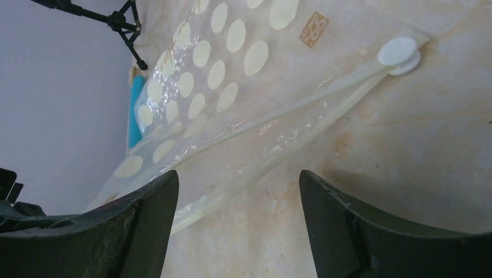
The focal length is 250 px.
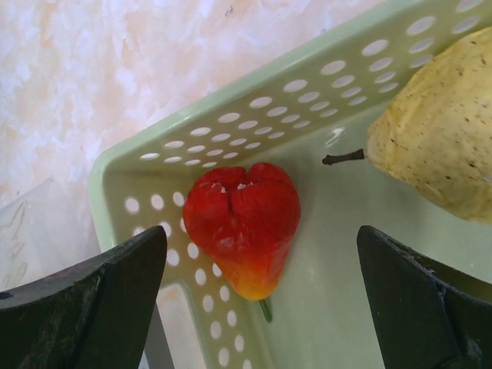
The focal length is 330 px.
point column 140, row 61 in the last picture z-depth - 9.9 in
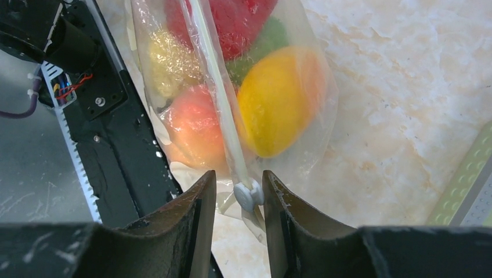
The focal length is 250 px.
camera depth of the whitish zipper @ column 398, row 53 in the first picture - 4.8 in
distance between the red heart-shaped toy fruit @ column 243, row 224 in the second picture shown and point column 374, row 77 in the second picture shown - 3.3 in
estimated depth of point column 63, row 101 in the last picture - 15.2 in
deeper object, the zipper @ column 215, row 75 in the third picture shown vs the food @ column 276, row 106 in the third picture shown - the food
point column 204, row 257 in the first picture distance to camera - 10.3 in
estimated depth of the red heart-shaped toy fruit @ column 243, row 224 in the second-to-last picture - 5.9 in
